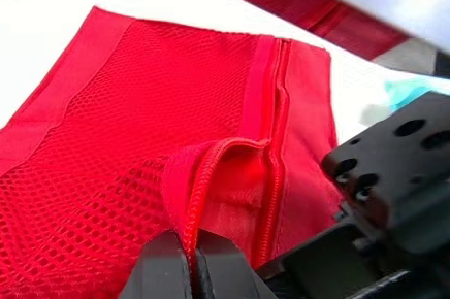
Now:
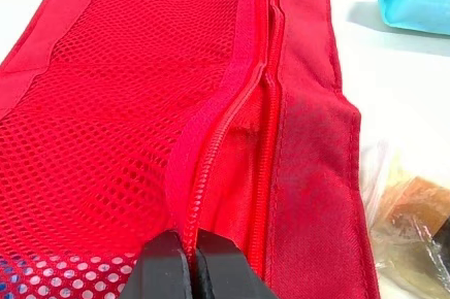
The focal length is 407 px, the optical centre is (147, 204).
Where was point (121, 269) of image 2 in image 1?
out of view
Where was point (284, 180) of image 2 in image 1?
hidden
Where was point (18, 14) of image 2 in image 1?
[32, 71]
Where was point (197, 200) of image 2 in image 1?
moved
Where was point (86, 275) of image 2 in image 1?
out of view
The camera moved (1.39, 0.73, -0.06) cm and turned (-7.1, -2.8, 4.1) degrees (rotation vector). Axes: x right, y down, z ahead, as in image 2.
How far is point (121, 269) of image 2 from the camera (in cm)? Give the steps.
Same point in image 1: out of view, so can't triangulate
Depth by eye ≈ 10.6 cm
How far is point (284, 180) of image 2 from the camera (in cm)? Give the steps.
Same point in image 1: hidden, so can't triangulate
Depth by eye ≈ 14.9 cm
